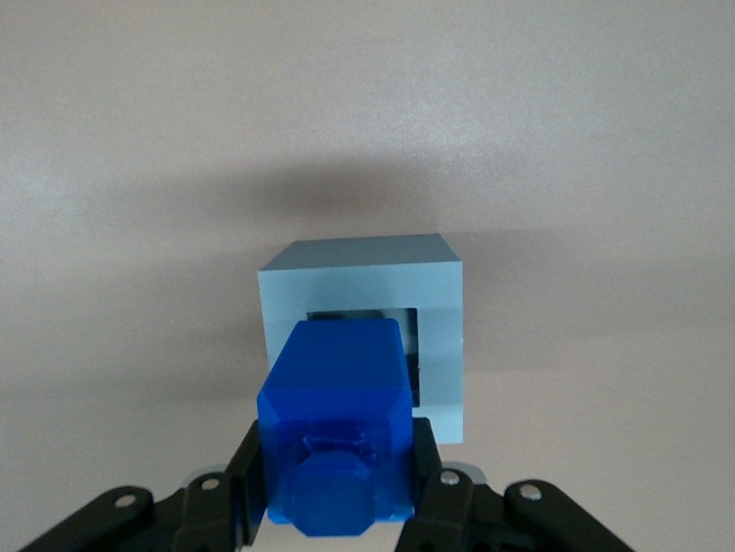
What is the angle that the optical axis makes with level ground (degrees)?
~77 degrees
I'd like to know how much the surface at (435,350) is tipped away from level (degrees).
~1 degree
